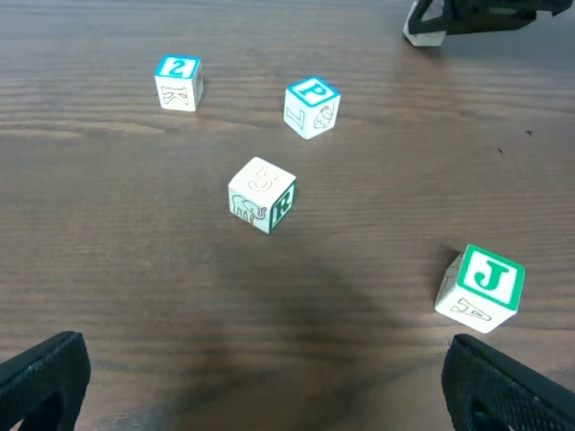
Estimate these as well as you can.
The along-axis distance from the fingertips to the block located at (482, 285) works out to 8.8 cm.
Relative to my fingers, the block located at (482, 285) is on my right.
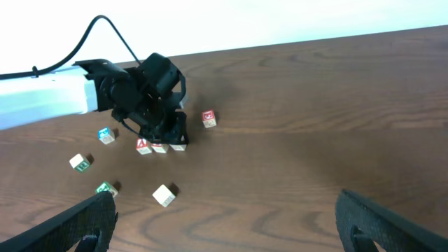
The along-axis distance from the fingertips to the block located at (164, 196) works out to 29.6 cm.
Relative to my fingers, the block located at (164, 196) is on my left.
